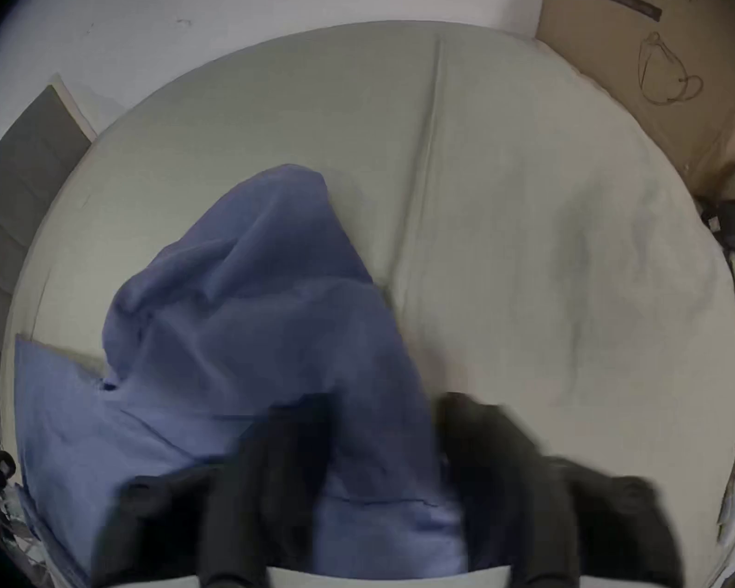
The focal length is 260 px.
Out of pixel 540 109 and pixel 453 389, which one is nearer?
pixel 453 389

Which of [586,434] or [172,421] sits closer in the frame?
[586,434]

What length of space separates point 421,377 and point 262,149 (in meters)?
0.20

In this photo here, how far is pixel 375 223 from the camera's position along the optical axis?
0.14 m

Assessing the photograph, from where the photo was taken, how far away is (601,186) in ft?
0.45

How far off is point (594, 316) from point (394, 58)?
0.35 m

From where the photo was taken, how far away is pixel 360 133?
0.17 metres

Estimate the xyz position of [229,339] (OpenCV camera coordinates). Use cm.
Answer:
(-6.7, 2.2, 11.5)

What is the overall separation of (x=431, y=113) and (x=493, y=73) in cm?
15.8

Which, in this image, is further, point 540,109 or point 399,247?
point 540,109

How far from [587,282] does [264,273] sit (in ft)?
0.57

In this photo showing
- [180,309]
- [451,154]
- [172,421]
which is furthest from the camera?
[451,154]

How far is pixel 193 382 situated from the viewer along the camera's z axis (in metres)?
0.11

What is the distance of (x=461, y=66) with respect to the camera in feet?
0.73

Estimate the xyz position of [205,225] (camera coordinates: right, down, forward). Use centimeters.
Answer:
(-10.2, -4.2, 14.3)

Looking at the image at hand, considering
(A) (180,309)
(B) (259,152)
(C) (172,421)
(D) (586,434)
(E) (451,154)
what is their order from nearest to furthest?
(D) (586,434), (C) (172,421), (A) (180,309), (E) (451,154), (B) (259,152)

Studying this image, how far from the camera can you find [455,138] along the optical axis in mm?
160

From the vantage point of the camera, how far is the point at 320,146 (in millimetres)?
168

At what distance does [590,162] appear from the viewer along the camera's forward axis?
14.6 centimetres

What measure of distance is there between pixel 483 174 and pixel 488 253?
60 mm

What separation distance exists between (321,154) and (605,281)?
199 millimetres

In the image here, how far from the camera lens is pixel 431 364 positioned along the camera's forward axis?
105 millimetres

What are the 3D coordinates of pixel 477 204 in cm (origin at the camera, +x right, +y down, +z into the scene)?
(6.2, -5.1, 13.5)
